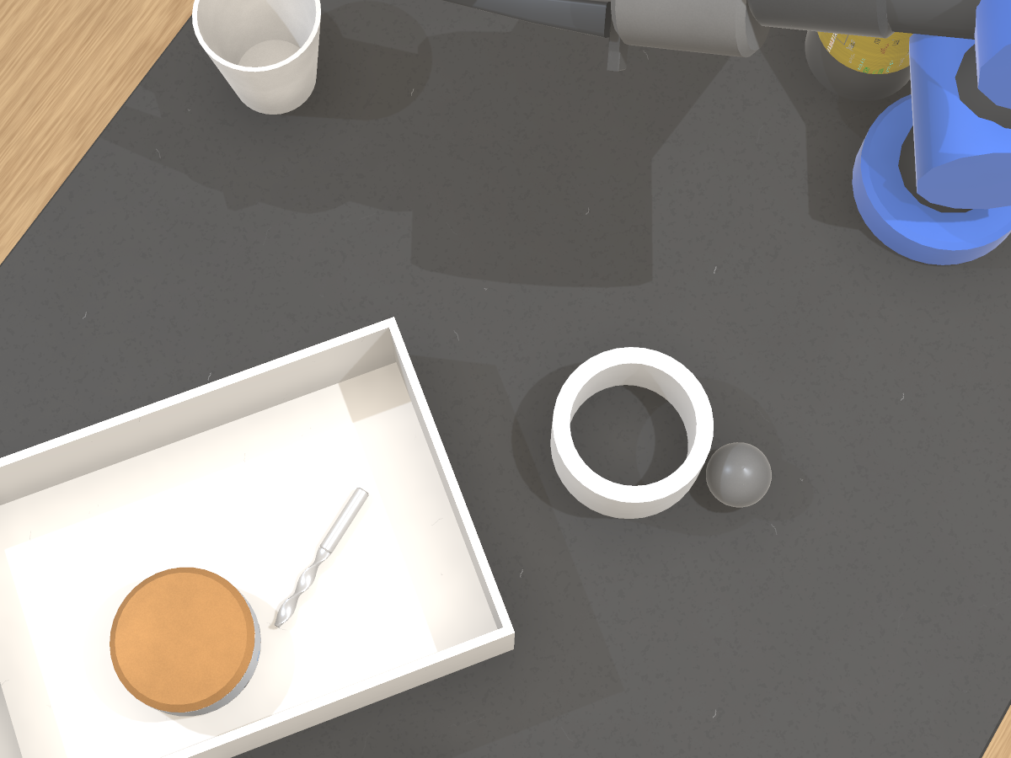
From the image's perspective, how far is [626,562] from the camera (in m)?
1.038

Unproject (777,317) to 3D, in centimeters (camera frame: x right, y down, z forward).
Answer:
(17.4, -4.0, 108.2)

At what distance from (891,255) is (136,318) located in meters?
0.488

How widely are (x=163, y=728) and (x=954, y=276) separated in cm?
57.0

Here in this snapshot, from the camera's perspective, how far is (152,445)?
1046 millimetres

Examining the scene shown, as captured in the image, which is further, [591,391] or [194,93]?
[194,93]

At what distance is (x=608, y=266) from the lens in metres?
1.091

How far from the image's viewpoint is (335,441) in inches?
41.56

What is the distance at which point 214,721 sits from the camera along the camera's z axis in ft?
3.306

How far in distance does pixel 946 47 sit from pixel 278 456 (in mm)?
469

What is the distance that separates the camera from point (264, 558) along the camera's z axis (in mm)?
1035

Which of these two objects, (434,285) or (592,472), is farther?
(434,285)

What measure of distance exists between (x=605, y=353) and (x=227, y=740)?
317mm

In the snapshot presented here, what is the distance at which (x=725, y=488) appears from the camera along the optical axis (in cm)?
101.7

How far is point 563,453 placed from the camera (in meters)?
1.007

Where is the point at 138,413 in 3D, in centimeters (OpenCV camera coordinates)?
(-21.4, 2.0, 98.6)

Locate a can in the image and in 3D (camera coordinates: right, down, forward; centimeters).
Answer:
(185, 642), at (-18.6, 15.3, 98.6)
